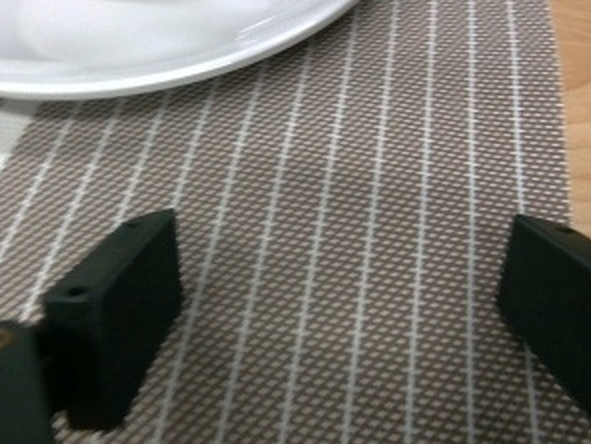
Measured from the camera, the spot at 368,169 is twelve centimetres away.
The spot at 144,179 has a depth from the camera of twelve centimetres.
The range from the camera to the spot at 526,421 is nine centimetres.
